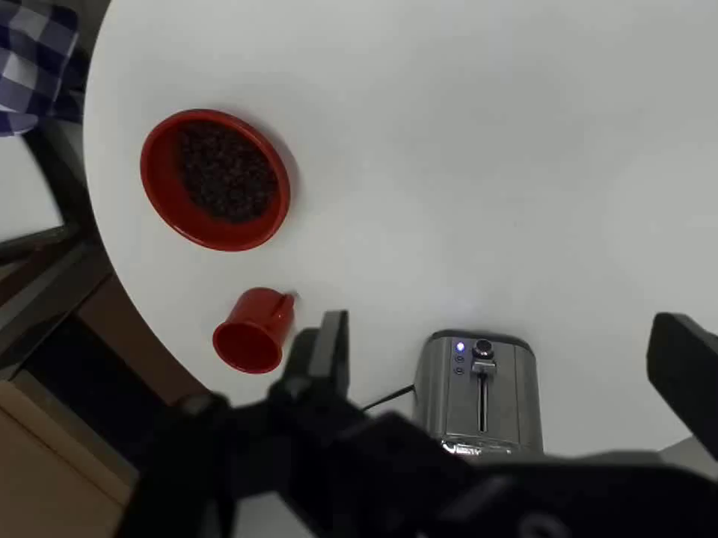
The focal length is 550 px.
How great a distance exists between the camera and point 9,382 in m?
1.025

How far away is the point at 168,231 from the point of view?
73.9 cm

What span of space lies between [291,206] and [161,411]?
0.754m

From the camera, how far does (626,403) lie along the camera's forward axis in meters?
0.734

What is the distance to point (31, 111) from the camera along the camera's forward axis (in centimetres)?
88.7

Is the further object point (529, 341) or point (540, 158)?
point (529, 341)

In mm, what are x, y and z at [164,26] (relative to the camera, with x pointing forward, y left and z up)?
(585, 200, 252)

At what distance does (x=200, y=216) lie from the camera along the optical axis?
68.4 cm

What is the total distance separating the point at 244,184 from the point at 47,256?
1.913ft

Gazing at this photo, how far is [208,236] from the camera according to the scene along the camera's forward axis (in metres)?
0.676

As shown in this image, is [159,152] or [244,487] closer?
[244,487]

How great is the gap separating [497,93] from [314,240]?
11.12 inches

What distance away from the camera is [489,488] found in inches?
3.15

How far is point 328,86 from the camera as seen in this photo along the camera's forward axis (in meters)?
0.580

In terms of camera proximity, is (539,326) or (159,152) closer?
(159,152)

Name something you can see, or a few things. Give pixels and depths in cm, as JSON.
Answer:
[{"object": "round knob", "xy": [483, 349], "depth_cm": 67.9}]

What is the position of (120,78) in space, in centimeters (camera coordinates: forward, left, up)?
(63.1, 26.4, 21.2)

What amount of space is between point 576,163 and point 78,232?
866mm
